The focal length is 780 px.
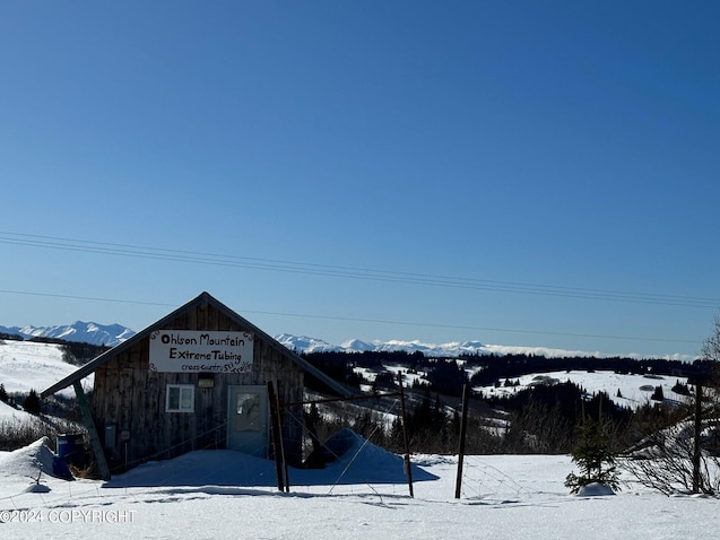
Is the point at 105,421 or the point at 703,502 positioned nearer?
the point at 703,502

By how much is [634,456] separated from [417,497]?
4.38 m

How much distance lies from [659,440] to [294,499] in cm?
661

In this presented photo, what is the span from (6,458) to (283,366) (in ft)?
25.3

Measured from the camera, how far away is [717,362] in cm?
4092

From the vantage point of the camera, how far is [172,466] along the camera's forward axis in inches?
806

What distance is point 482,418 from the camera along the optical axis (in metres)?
72.1

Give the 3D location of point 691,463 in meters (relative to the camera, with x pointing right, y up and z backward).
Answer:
(5.77, -3.38, -13.53)

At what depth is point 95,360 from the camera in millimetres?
20916

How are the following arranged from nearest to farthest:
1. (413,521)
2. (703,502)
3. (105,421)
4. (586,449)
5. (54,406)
(413,521) < (703,502) < (586,449) < (105,421) < (54,406)

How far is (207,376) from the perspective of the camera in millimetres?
22153

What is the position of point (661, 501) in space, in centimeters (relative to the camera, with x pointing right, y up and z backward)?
(467, -358, -1203)

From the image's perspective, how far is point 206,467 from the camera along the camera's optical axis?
2026cm

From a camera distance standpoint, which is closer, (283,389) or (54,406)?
(283,389)

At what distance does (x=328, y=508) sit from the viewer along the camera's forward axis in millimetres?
10515

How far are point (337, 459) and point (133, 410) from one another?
5955 mm

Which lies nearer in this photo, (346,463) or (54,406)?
(346,463)

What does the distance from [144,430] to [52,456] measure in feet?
8.60

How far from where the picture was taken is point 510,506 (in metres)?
11.9

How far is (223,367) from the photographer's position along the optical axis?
22200mm

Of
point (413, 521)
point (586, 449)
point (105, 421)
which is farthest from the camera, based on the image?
point (105, 421)

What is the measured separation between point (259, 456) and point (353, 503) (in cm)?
1113

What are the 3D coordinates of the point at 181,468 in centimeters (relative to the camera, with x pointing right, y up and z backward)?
(-467, -519, -2029)
